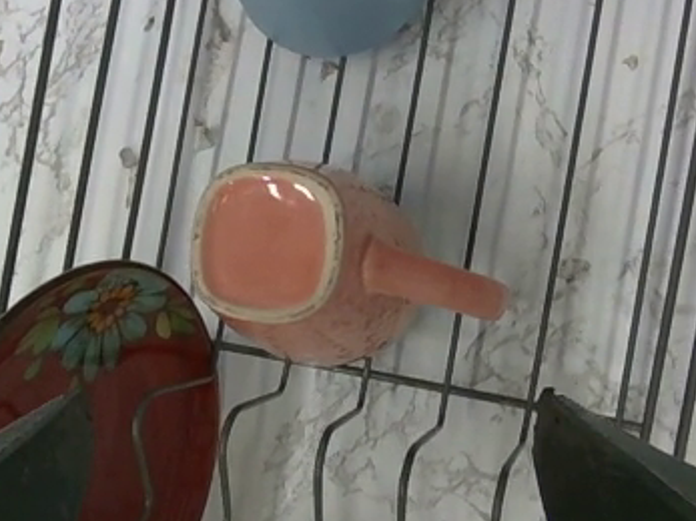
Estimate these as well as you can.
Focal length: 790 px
The distance from the camera to the spot at pixel 193,501 comes out to 308 millimetres.
Relative to the camera, the spot at pixel 476,91 sits at a depth of 317 millimetres.
The range from the camera to the spot at pixel 103,17 is 352 millimetres.
In camera coordinates, the spot at pixel 400,309 has a depth of 253 millimetres.
The spot at pixel 113,225 sits 341 millimetres from the camera.
The z-distance from the camera to the spot at pixel 7,71 is 359 millimetres.
The spot at pixel 63,219 lies at roughly 346 millimetres from the camera.
